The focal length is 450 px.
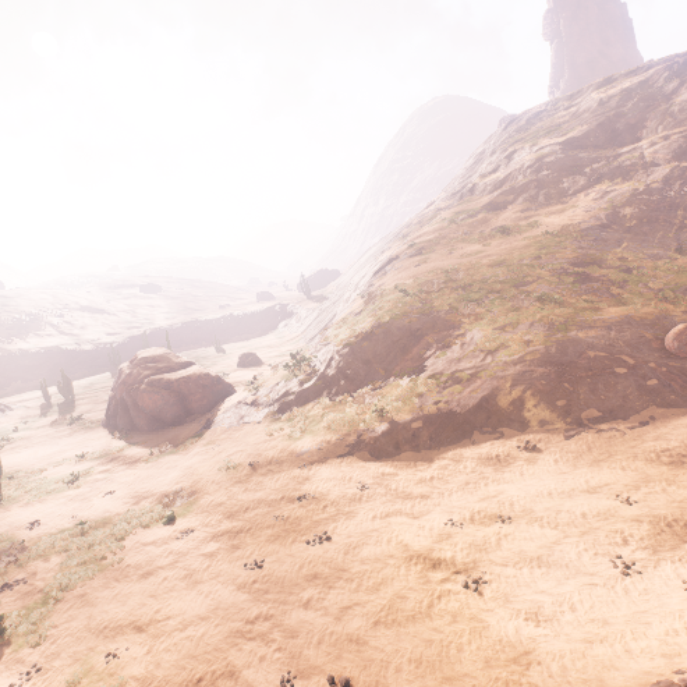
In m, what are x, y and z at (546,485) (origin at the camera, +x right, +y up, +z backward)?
(6.74, -4.71, -16.07)

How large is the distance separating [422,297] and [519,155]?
3178 centimetres

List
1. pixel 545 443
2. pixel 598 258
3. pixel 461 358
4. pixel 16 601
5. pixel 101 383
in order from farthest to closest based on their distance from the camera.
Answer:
pixel 101 383 > pixel 598 258 > pixel 461 358 > pixel 545 443 > pixel 16 601

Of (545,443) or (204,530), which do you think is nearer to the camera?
(204,530)

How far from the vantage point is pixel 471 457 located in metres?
18.5

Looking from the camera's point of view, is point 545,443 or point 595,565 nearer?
point 595,565

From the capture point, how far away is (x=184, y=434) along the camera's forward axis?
88.7 feet

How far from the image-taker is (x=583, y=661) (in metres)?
9.40

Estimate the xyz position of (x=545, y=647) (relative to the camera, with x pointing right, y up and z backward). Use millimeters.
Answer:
(4058, -6166, -10014)

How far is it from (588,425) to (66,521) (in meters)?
21.9

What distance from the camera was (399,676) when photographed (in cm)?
983

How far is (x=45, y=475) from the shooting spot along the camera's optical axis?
81.3 ft

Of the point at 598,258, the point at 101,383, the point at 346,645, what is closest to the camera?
the point at 346,645

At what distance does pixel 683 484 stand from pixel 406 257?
26.3 metres

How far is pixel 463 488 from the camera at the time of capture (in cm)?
1667

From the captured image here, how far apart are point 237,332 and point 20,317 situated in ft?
130

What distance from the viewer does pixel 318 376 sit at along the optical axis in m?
25.7

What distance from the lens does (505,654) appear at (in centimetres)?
1001

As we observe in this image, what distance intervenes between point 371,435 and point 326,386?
522 cm

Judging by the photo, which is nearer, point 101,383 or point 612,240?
point 612,240

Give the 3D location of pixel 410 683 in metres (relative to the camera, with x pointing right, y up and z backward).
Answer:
(1.27, -6.76, -9.58)

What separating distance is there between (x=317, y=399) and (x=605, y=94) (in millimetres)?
52478

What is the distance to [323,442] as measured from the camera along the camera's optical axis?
2065 centimetres
